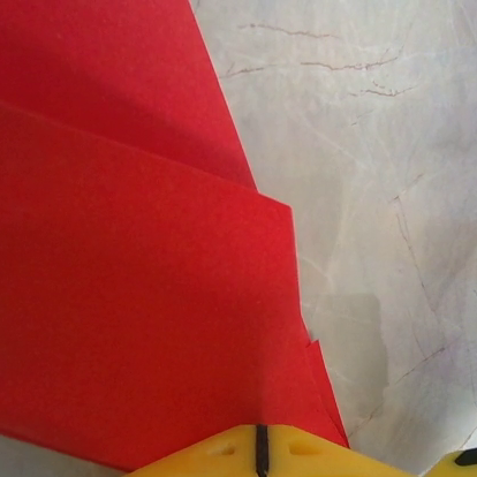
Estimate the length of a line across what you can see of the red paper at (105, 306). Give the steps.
Actual span ≈ 4.6 cm
Edge pixels: (62, 450), (151, 155)
Apparent span = √((151 − 62)² + (450 − 155)²) = 308 px
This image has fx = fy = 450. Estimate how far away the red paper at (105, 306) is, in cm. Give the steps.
Depth = focal length × actual span ÷ apparent span = 450 × 4.6 ÷ 308 = 6.7 cm
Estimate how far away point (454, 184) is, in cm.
12.5
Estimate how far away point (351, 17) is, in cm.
8.7
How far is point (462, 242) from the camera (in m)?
0.135
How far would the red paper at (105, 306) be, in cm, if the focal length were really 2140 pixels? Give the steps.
Depth = focal length × actual span ÷ apparent span = 2140 × 4.6 ÷ 308 = 32.0 cm
